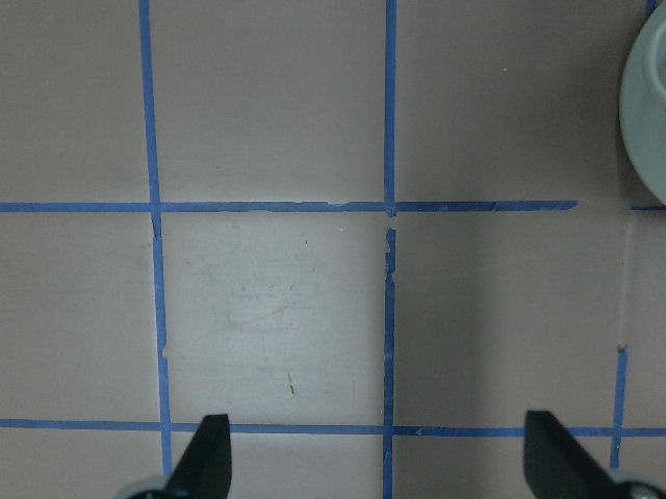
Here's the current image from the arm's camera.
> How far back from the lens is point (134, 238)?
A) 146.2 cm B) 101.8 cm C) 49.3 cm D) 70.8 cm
C) 49.3 cm
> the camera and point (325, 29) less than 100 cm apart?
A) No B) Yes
B) Yes
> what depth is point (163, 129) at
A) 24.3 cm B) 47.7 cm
B) 47.7 cm
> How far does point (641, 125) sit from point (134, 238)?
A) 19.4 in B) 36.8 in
A) 19.4 in
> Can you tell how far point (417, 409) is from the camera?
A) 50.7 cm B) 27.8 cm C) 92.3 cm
A) 50.7 cm
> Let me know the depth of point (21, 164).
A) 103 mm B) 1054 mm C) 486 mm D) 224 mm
C) 486 mm
